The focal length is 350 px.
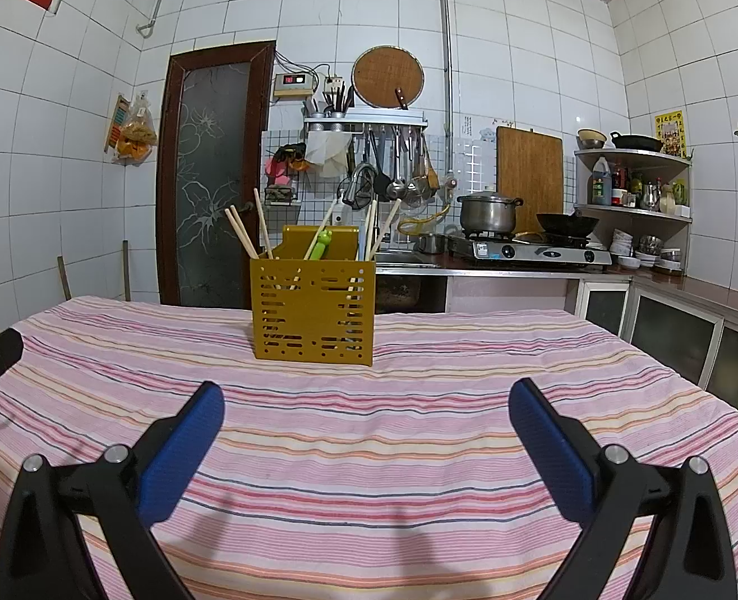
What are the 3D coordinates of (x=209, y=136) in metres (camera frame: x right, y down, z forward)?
(-0.856, -0.865, 1.557)

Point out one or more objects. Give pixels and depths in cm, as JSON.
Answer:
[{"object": "green-handled utensil", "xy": [321, 242], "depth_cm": 45.0}, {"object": "pot", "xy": [490, 212], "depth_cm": 130.7}]

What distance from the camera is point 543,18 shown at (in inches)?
56.07

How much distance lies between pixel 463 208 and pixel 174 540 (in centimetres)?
146.3

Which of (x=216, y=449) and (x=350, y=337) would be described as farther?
(x=350, y=337)

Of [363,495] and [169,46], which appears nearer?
[363,495]

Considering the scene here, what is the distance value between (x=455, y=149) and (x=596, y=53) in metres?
1.40

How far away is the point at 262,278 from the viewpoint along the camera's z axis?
0.40 metres

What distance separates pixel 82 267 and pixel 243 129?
1100 millimetres

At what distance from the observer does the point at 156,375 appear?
0.34 metres

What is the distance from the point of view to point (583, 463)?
0.195ft

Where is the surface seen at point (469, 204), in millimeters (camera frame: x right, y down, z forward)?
(421, -395, 1368)

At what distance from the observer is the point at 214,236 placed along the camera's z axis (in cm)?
169.7

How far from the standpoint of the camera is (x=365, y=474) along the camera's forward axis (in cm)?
23.2

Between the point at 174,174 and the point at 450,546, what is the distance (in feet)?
6.51

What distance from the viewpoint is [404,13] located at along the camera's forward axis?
1414 mm

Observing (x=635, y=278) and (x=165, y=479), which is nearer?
(x=165, y=479)

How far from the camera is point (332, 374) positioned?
0.39 m
